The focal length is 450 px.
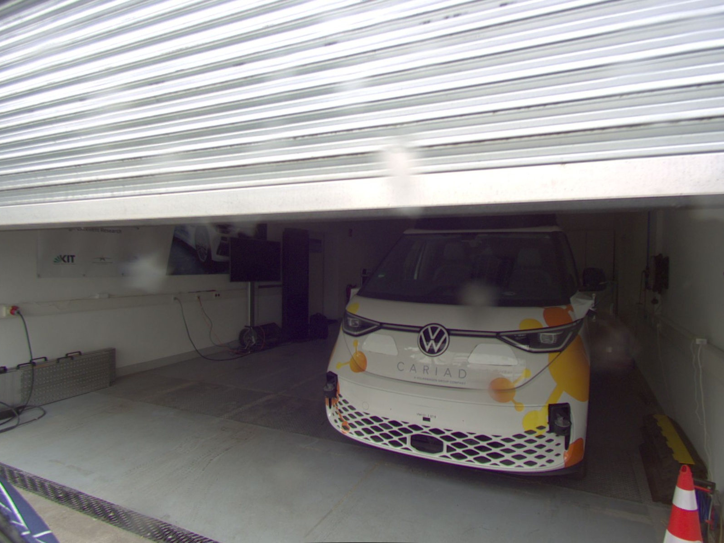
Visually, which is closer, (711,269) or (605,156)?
(605,156)

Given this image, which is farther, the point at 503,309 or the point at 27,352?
the point at 27,352

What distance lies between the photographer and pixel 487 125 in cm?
144

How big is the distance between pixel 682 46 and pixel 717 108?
0.21 metres

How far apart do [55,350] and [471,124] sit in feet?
17.9

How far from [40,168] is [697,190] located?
303 cm

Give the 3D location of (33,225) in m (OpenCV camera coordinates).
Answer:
(-1.84, -0.25, 2.53)

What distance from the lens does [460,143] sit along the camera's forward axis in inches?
54.1

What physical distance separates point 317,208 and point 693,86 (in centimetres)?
130

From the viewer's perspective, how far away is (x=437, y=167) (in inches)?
55.0

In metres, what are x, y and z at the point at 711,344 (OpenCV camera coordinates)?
(2.19, 0.44, 2.82)

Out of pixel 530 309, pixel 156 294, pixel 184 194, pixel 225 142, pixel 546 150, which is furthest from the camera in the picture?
pixel 156 294

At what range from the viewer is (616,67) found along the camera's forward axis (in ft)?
4.08

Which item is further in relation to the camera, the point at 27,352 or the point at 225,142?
the point at 27,352

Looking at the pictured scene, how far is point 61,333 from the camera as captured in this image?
16.8 feet

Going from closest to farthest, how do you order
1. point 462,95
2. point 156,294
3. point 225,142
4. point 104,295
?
point 462,95
point 225,142
point 104,295
point 156,294

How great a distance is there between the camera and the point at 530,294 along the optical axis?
317cm

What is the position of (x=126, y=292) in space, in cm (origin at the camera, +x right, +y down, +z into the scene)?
(-305, 26, 584)

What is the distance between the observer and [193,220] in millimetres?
2072

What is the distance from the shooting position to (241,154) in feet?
5.79

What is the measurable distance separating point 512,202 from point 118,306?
5.56m

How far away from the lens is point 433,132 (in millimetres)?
1399

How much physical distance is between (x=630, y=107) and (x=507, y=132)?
1.12ft
